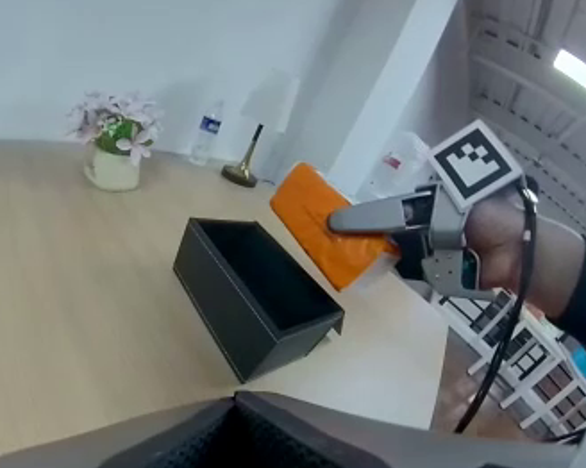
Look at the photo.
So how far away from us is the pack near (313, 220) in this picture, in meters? 0.306 m, roughly.
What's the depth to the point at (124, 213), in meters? I'd say 0.414 m.
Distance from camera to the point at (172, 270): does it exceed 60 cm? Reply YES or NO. NO
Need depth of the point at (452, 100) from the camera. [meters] Roughly 3.303 m from the viewpoint.
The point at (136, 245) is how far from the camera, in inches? I'd estimate 14.2 in.
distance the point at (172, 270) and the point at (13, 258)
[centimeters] They're about 21.5 cm apart.
